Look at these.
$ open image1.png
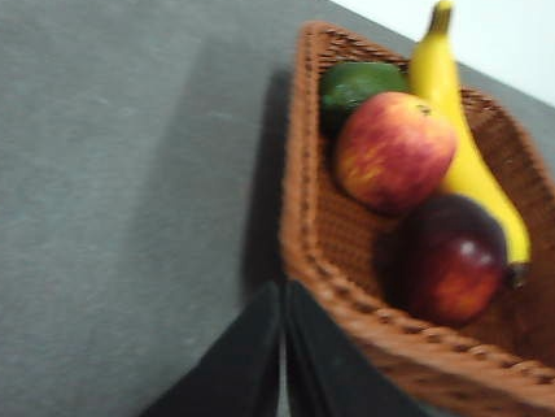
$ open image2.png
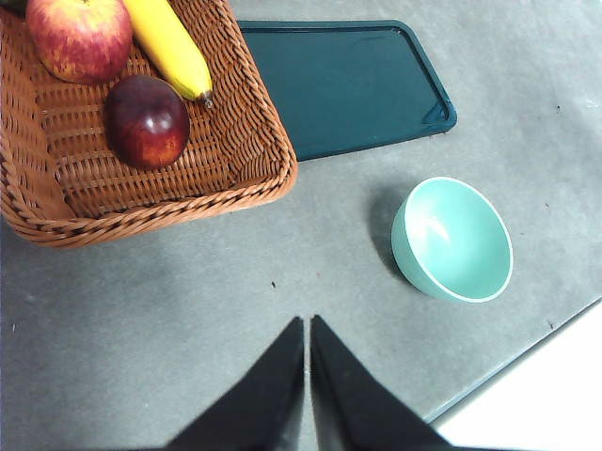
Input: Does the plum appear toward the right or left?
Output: Left
